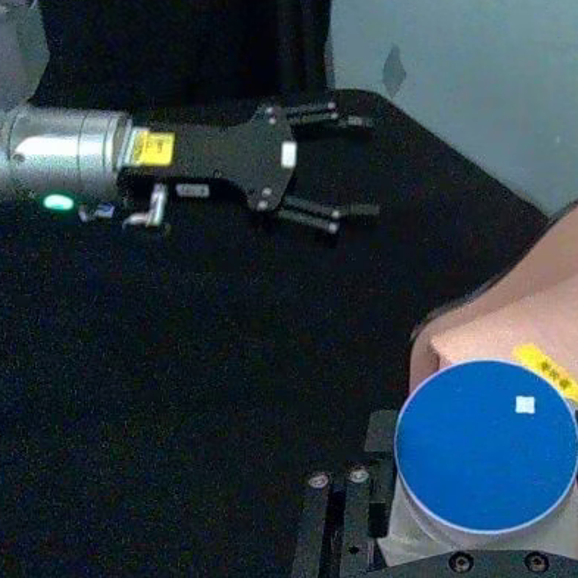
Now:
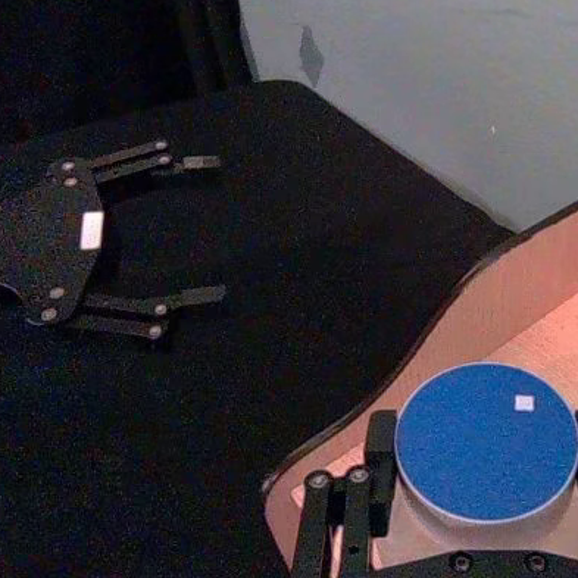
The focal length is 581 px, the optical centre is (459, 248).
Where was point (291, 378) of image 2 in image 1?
[388, 309]
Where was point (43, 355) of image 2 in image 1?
[189, 272]
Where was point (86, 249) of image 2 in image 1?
[285, 166]
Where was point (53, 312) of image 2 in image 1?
[265, 203]
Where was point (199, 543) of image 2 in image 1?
[327, 406]
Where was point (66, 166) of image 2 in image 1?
[269, 110]
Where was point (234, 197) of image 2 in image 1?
[330, 177]
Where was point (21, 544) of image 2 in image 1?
[195, 392]
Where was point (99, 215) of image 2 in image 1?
[293, 145]
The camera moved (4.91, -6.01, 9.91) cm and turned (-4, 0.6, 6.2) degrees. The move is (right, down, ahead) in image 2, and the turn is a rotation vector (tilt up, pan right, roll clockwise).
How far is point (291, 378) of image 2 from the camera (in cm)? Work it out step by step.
Match in image 1: (388, 309)
Lens distortion: small
Without the rotation = (388, 309) rotated by (4, -0.6, -6.2) degrees = (387, 276)
Shift in y = 276 − 378 = -102 px
Pixels from centre = 276 − 248 = 28 px
Depth = (focal length × move down − pixels from centre × move ahead) / shift = (581 × (-6.01) − 28 × 9.91) / (-102) = (-3491.81 − 277.48) / (-102) = -3769.29 / (-102) = 37.0 cm
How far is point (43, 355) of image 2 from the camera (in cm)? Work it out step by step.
Match in image 1: (189, 272)
Lens distortion: too large to triangulate
Estimated depth ≈ 38.5 cm
